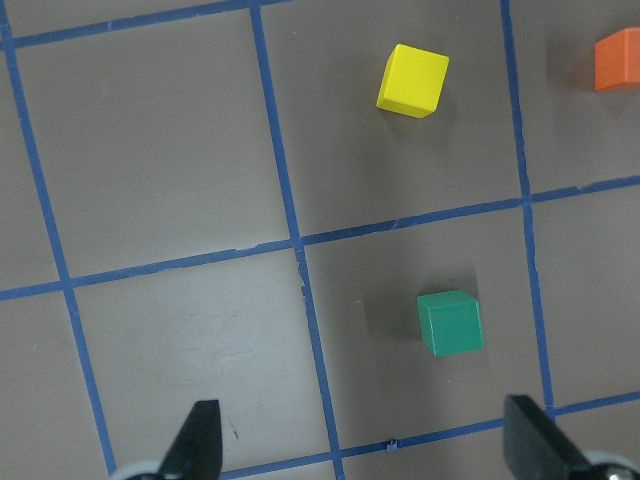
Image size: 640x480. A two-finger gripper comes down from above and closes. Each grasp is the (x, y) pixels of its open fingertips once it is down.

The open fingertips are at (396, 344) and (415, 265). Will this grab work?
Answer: No

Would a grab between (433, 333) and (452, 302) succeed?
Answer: No

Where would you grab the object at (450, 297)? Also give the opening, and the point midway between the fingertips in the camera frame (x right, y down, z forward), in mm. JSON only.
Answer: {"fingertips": [[406, 330], [485, 313]], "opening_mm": 82, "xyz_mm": [125, 82, 470]}

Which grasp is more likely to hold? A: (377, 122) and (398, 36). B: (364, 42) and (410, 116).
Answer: A

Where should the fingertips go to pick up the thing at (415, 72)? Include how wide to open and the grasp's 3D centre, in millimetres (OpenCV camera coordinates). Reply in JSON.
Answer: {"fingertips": [[372, 75], [444, 94]], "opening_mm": 71, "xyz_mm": [82, -150, 443]}

